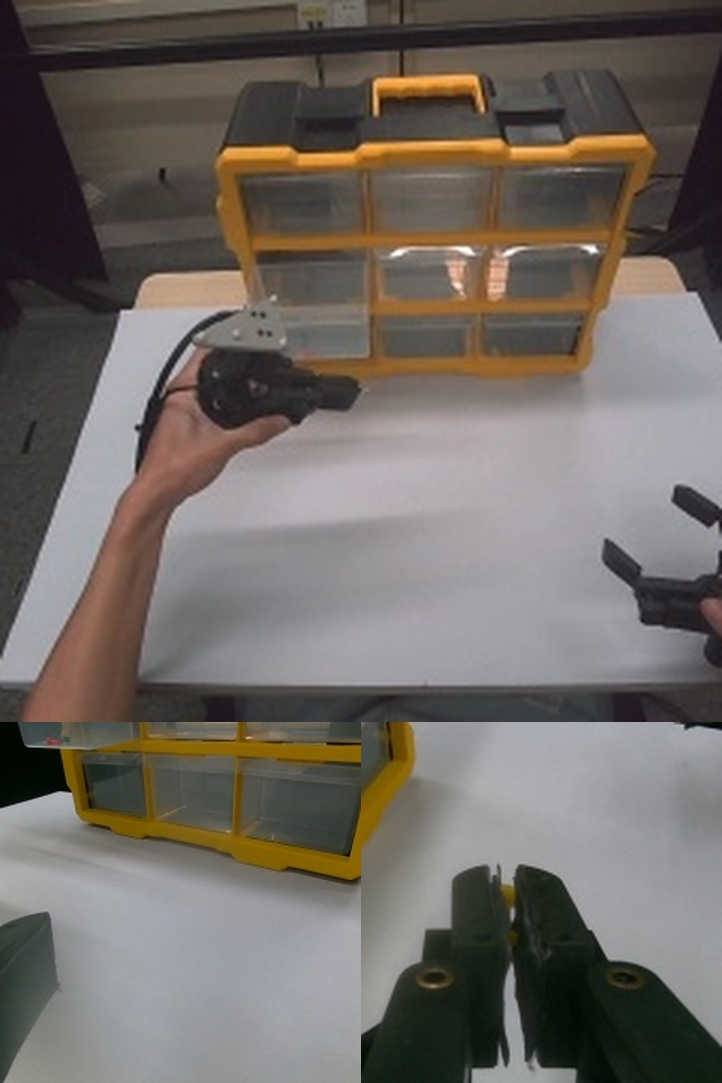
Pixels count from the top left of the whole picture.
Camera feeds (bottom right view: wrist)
Prompt: depth from camera for the white desk located at x=646, y=835
Roughly is fine.
Response: 0.41 meters

Prompt: Which is nearer in depth, the surface at x=368, y=1041 or the surface at x=374, y=954?
Response: the surface at x=368, y=1041

Prompt: Report the depth value at the surface at x=455, y=829. Roughly is fine.
Response: 0.38 meters

